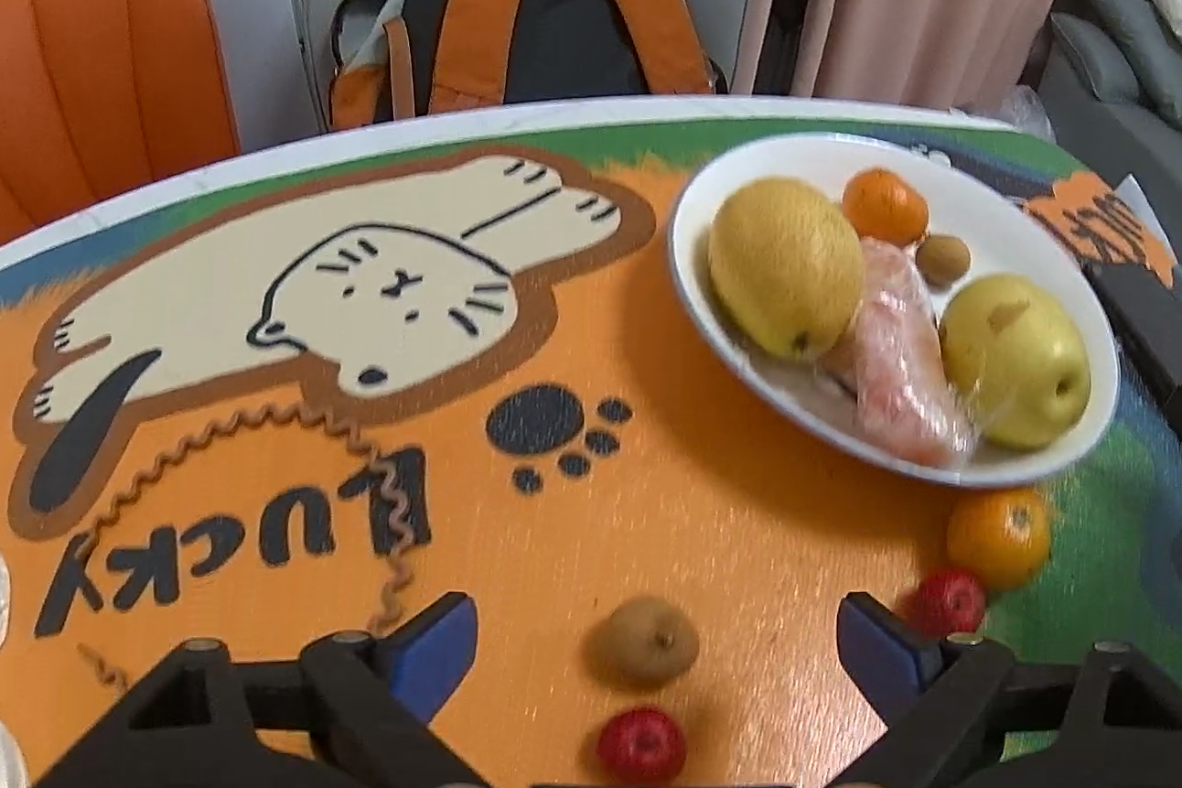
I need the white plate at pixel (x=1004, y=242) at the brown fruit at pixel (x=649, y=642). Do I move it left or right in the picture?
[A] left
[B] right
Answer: A
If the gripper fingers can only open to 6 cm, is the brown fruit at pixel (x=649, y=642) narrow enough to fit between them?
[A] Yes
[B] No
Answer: A
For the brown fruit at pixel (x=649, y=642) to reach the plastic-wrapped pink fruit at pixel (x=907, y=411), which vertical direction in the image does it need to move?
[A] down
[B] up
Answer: B
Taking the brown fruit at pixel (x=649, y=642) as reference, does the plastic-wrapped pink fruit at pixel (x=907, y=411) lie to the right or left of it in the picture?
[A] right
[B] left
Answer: A
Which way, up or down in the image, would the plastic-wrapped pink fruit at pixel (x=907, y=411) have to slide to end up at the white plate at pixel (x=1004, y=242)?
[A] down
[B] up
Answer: B
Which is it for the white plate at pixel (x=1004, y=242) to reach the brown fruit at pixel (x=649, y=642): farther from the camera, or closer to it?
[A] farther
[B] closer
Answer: B
